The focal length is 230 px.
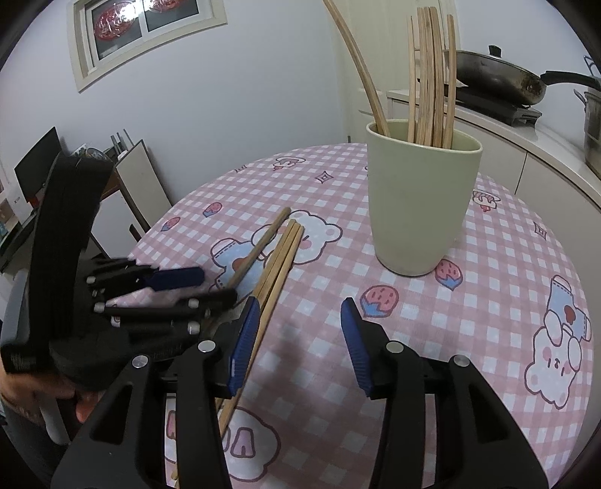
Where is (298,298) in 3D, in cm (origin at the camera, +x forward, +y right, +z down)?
(17.1, -0.1, 3.9)

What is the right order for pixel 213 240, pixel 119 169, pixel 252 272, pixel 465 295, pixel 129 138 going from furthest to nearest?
pixel 129 138
pixel 119 169
pixel 213 240
pixel 252 272
pixel 465 295

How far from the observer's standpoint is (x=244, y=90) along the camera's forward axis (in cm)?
118.6

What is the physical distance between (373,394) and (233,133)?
156.3 cm

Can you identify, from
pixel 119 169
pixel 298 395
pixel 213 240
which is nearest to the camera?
pixel 298 395

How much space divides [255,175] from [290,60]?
4.378 feet

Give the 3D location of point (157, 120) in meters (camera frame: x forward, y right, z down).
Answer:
(1.076, -0.870, -0.759)

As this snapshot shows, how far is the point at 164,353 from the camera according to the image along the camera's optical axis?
3.35 inches

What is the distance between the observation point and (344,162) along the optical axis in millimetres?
323

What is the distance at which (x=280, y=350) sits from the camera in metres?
0.142

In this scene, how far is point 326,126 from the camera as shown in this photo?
60.31 inches

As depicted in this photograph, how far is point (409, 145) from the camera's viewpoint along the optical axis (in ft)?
0.310

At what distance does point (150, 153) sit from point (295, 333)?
1533 mm

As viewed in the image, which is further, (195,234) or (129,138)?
(129,138)

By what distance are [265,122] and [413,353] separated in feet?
5.174

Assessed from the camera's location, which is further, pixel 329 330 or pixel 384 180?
pixel 329 330

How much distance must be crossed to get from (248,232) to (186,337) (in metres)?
0.151

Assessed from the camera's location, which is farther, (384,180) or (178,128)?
(178,128)

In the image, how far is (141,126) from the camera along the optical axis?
104.4cm

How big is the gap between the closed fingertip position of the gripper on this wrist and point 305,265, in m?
0.067

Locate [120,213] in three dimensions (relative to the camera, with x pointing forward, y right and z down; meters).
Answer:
(0.766, -0.757, -0.135)

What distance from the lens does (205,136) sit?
128.1 cm

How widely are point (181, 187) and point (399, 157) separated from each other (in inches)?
63.08

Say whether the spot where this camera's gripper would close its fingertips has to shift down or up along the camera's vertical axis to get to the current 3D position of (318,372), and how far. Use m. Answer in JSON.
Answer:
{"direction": "down", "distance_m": 0.041}

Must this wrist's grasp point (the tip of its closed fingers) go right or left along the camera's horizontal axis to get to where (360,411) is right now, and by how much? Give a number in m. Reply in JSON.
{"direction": "right", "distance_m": 0.033}

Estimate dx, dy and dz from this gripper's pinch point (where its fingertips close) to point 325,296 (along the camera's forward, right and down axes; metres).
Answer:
(0.039, 0.018, 0.001)

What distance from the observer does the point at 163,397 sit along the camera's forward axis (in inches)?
2.34
